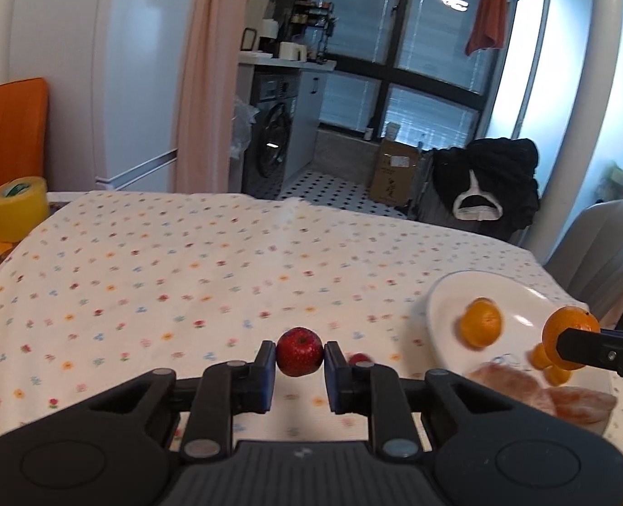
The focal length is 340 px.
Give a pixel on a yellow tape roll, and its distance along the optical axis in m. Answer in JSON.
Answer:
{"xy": [19, 209], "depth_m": 0.269}

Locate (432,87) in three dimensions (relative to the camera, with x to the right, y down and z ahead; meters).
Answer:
(0.957, -1.312, 2.334)

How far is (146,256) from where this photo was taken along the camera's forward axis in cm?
30.1

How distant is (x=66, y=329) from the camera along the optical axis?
206 mm

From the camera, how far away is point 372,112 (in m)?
2.598

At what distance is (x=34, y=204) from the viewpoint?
0.939ft

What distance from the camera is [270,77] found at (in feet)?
4.953

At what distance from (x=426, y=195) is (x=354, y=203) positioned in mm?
1180

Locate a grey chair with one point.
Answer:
(610, 247)

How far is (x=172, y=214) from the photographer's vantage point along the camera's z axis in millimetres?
379

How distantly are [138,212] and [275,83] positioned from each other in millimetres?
1465

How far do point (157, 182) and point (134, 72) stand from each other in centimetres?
37.8

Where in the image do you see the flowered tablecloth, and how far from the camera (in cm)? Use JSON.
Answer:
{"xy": [196, 279], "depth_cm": 28.8}

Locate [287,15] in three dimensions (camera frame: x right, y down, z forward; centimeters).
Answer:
(-17.5, -190.8, 222.3)

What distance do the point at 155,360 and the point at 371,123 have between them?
107.65 inches

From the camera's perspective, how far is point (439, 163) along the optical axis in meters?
1.119

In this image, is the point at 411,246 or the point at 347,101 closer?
the point at 411,246

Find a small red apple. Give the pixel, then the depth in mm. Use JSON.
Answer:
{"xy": [299, 351], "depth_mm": 137}

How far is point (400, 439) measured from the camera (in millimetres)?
60

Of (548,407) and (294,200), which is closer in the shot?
(548,407)

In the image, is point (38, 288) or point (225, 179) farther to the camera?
point (225, 179)
